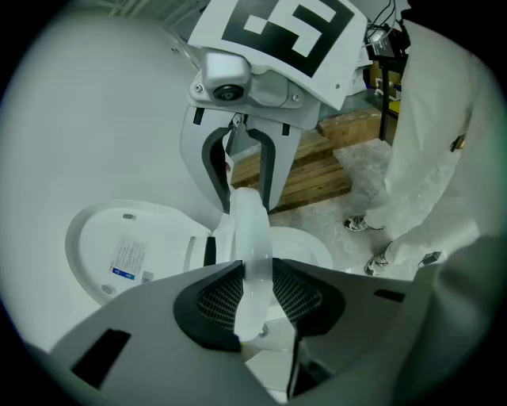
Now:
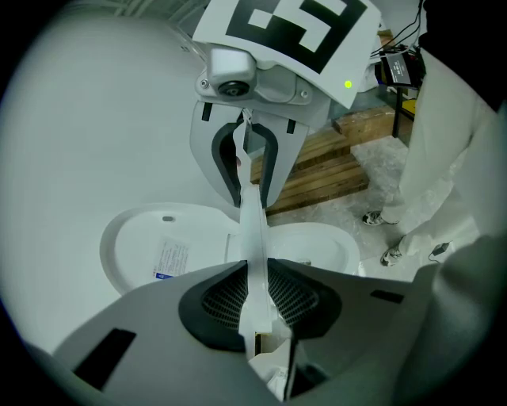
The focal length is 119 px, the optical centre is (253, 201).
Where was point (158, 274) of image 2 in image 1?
[114, 269]
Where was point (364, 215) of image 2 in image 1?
[346, 220]
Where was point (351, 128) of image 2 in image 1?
[334, 130]
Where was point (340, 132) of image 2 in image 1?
[322, 135]
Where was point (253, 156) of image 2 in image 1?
[235, 159]
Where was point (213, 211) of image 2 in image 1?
[173, 211]
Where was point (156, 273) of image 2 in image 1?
[113, 268]
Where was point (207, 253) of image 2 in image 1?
[166, 254]
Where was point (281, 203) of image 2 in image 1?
hidden
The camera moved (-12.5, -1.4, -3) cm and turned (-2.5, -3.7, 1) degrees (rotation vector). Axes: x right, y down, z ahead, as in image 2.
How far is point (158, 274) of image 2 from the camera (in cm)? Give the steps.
Match in image 1: (114, 269)
Lens distortion: too large to triangulate
Depth ≈ 28.0 cm
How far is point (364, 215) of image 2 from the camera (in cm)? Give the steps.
Match in image 1: (346, 220)
Lens distortion: too large to triangulate
Depth ≈ 69.0 cm
